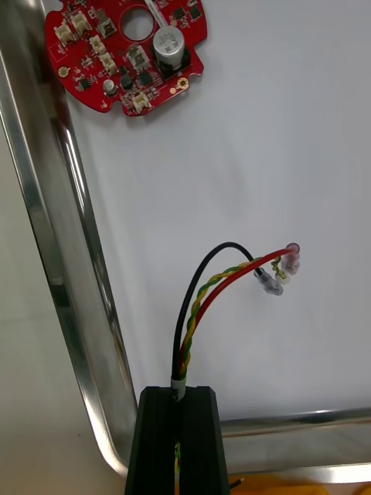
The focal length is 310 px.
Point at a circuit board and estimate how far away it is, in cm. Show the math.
Position in the image: (90, 50)
Edge pixels: (49, 58), (199, 58)
Size in the image = 199 - 49 = 150 px
Actual size ~ 8.5 cm
Depth = focal length * actual size / size in the image = 310 * 8.5 / 150 = 17.6 cm
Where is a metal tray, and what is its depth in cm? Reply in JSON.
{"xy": [36, 121], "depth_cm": 17.2}
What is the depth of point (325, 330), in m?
0.185
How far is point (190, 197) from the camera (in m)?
0.185
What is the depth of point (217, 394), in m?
0.202
